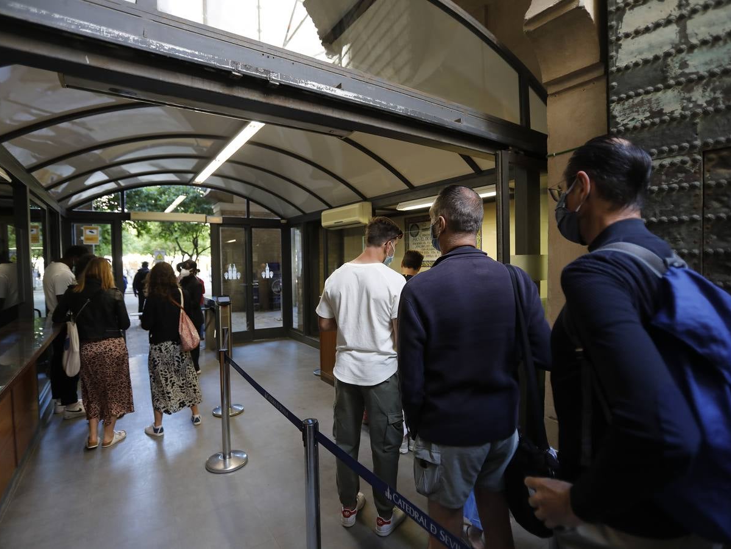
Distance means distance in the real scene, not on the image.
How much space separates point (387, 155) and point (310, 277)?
406cm

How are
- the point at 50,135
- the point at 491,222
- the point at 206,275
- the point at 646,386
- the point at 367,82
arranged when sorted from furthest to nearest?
1. the point at 206,275
2. the point at 491,222
3. the point at 50,135
4. the point at 367,82
5. the point at 646,386

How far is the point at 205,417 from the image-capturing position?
465cm

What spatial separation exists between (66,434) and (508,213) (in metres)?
4.92

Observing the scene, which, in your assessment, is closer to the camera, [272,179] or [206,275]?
[272,179]

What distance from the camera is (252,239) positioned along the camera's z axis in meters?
9.23

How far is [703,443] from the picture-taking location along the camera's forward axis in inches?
30.4

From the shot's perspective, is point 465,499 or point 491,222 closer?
point 465,499

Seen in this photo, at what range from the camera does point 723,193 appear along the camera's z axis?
7.01 feet

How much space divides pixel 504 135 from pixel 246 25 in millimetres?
1870

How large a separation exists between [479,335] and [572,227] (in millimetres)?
576

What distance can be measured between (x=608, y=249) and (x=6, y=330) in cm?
542

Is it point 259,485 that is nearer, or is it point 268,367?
point 259,485

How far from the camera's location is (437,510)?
1779mm

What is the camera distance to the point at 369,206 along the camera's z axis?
657 cm

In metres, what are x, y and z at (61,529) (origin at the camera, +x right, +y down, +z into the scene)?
(-2.08, 1.74, 2.70)

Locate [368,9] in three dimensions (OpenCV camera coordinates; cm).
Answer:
(2, -229, 343)

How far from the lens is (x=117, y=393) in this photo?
154 inches

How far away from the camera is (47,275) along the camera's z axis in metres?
5.00

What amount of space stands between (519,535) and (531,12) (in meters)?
3.51

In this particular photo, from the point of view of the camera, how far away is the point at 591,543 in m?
0.95

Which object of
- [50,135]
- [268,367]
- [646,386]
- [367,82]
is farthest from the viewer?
[268,367]

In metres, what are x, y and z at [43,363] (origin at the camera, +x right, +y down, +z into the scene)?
(-4.10, 1.14, 5.03)
